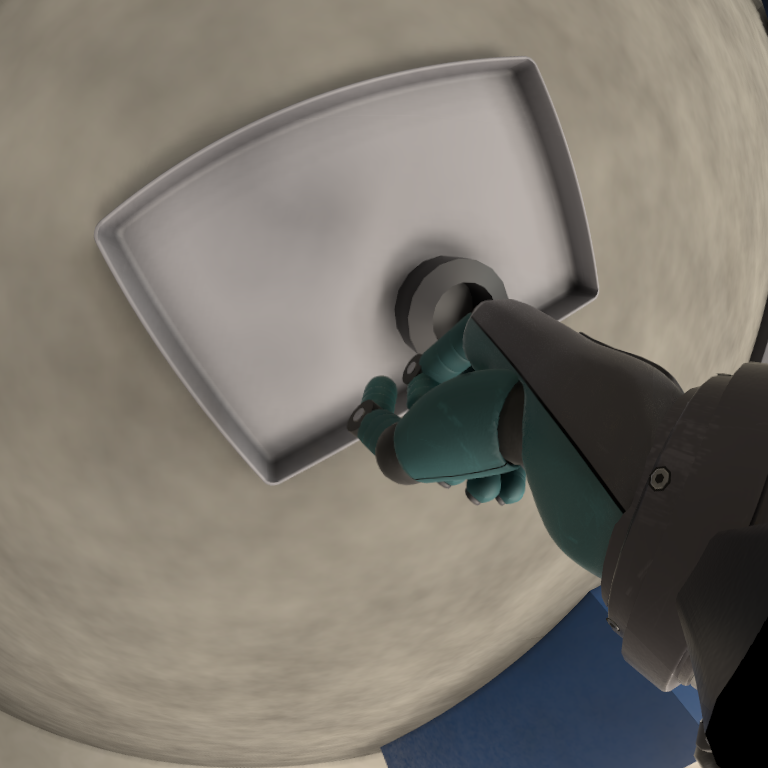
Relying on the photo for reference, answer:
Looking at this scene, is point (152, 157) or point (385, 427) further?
point (152, 157)

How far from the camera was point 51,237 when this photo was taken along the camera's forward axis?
0.513 ft

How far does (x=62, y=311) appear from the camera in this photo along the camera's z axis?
0.18 meters

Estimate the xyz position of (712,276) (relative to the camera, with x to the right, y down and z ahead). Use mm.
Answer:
(627, -205, 416)

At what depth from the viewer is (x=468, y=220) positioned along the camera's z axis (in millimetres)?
253

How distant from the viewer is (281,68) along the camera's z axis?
0.542 ft

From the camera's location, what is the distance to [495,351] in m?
0.10

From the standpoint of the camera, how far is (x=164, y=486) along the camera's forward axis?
0.885 feet

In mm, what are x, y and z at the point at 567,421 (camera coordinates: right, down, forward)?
(36, 7, 60)

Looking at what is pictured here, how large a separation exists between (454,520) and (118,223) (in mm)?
462

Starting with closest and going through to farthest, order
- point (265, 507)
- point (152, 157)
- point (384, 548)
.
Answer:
point (152, 157) < point (265, 507) < point (384, 548)

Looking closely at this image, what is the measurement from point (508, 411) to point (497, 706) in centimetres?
173.8

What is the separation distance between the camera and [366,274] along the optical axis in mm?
249

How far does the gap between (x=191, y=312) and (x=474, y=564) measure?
511mm

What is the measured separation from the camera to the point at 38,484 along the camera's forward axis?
0.721 feet

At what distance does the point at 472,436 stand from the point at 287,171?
0.22 metres

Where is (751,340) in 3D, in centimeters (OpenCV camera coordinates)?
(118.1, -14.0, 63.7)

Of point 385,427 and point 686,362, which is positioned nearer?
point 385,427

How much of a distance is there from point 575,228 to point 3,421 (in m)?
0.59

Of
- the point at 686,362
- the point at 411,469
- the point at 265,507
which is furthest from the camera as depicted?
the point at 686,362

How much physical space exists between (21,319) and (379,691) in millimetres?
1105

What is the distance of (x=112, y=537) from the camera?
0.27 m

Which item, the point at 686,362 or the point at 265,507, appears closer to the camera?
the point at 265,507
